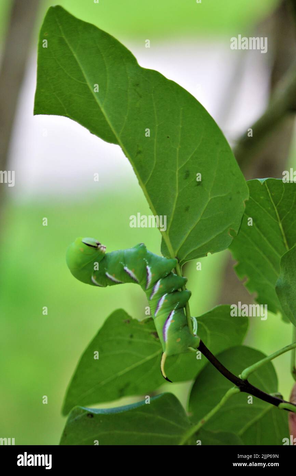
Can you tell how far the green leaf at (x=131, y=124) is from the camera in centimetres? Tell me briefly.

Approximately 19.9 centimeters.

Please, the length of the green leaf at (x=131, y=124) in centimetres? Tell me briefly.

It comes to about 8.8 centimeters.

